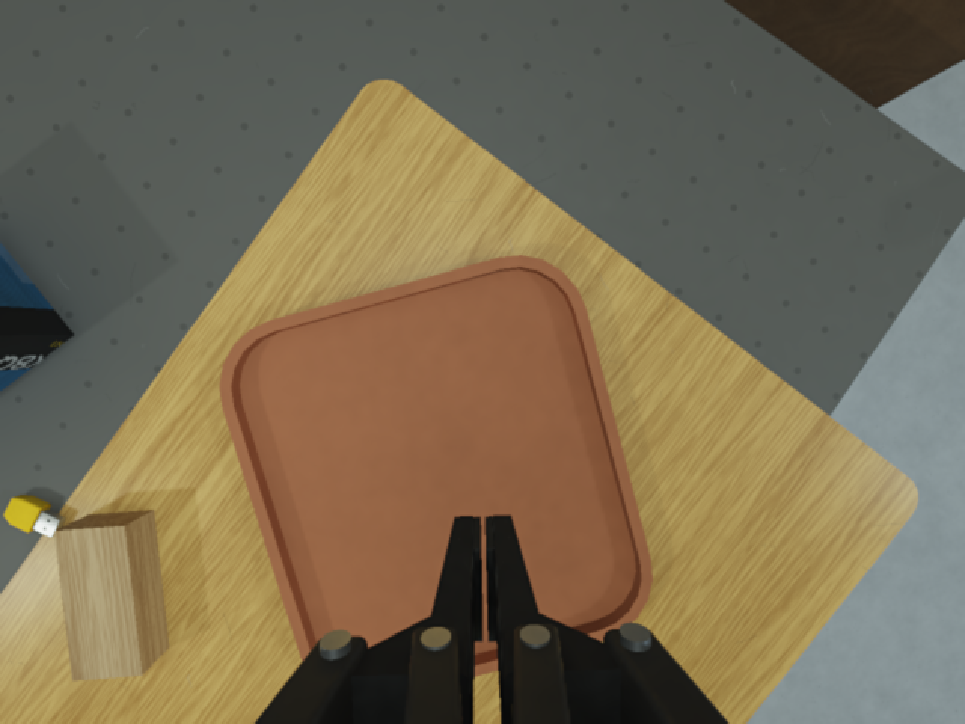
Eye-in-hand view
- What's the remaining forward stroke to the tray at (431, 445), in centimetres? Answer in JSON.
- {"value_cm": 16.2}
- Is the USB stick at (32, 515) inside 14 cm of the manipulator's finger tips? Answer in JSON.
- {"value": false}
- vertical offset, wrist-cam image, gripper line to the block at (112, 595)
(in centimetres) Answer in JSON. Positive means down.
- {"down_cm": 9.1}
